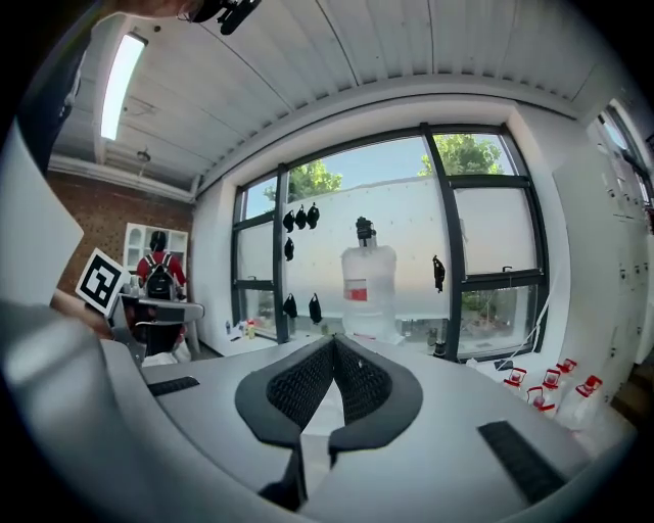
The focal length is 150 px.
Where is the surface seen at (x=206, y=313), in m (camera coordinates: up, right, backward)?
(-0.786, -1.911, -1.848)

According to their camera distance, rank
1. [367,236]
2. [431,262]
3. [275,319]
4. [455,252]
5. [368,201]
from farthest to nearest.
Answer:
[275,319] → [368,201] → [431,262] → [455,252] → [367,236]

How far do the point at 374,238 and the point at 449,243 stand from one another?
28.13 inches

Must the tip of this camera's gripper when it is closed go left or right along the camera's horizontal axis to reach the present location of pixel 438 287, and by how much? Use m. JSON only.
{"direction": "right", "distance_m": 0.822}

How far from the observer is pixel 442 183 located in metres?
1.035

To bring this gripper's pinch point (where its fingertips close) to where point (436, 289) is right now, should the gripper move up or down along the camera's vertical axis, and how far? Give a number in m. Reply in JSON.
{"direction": "down", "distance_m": 0.181}

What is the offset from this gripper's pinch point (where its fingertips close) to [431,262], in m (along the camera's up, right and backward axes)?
(0.041, 0.788, -1.026)

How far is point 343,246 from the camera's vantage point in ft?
4.718

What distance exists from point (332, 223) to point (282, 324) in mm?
1226

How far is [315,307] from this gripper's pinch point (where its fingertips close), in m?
1.456

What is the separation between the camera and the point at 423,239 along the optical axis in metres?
1.166

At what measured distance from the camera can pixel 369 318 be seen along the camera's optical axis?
660 millimetres

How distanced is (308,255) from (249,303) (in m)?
1.175

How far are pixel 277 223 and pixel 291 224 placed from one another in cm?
17.7

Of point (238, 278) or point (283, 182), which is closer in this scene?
point (283, 182)

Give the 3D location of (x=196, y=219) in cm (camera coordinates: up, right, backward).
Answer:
(75.4, -251.6, -220.3)

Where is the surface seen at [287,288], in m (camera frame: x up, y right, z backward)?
(-0.315, -0.530, -1.669)

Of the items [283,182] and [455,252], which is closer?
[455,252]

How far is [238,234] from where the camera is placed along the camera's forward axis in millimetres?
2043

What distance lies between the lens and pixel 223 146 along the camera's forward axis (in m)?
1.547

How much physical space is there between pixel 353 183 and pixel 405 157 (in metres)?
0.573

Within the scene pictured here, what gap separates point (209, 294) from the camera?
1.807 metres

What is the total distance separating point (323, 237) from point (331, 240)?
0.096m

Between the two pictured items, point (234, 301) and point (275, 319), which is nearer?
point (275, 319)

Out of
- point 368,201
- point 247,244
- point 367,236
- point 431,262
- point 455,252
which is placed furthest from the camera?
point 247,244

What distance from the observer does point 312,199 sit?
160.5 cm

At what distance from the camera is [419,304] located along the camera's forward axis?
1.151m
